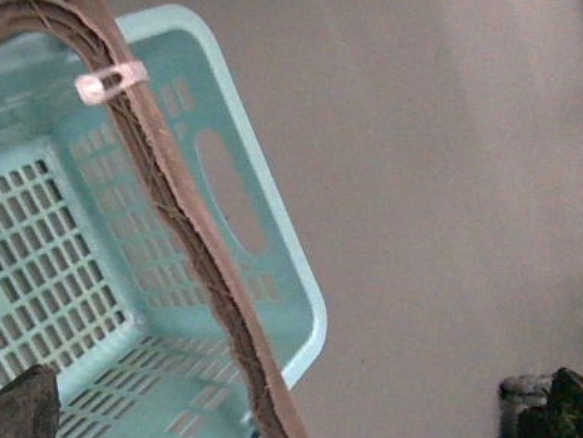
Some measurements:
In this picture, how far from the camera is the spot at pixel (142, 109) (cm)? No need to be exact. Just the number. Answer: 23
Tell me the distance from the camera to the spot at pixel (167, 166). Report lengths in cm. No need to be exact. Just the number. Answer: 23
which one closer to camera, the spot at pixel (263, 434) or the spot at pixel (246, 432)? Answer: spot at pixel (263, 434)
Give an estimate of the distance between the spot at pixel (167, 166) and the spot at pixel (131, 341). Report lengths in cm. No need to be exact. Just the number. Answer: 37
Where along the depth axis is the spot at pixel (197, 130), counting from the camera (cm)? No need to be exact. Just the number. Answer: 46
Tell me the distance from the camera to the spot at pixel (131, 341). Report lengths in cm. No need to be exact. Just the number. Answer: 55
I'd like the distance from the camera to the spot at pixel (263, 276). Report lengths in cm. No need to be exact. Just the number. Answer: 49
